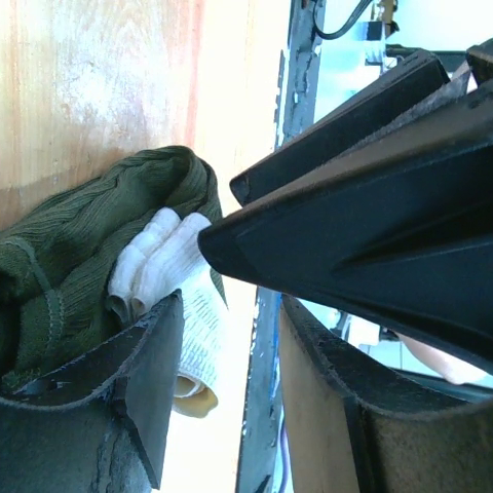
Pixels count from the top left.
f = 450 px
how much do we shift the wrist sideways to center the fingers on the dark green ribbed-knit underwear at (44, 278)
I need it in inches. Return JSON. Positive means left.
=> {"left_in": 1.6}
